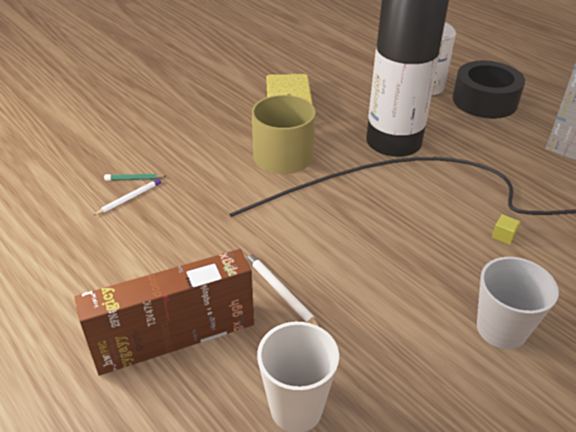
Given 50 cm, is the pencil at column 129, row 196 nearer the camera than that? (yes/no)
No.
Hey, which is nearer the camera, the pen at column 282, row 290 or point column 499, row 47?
The pen at column 282, row 290 is nearer.
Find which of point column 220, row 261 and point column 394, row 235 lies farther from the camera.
Farther: point column 394, row 235
